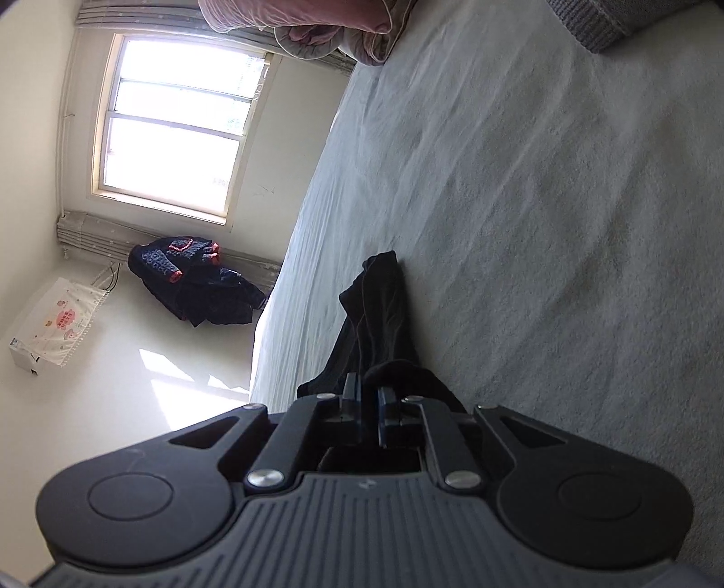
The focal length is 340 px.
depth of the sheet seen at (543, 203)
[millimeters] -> 141 mm
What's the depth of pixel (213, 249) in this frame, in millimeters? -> 2363 mm
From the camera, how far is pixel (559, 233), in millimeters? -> 128 mm
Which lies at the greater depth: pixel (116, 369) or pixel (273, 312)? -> Pixel (116, 369)
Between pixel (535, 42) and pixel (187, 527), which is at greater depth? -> Pixel (535, 42)
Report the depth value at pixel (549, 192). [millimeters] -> 138 mm
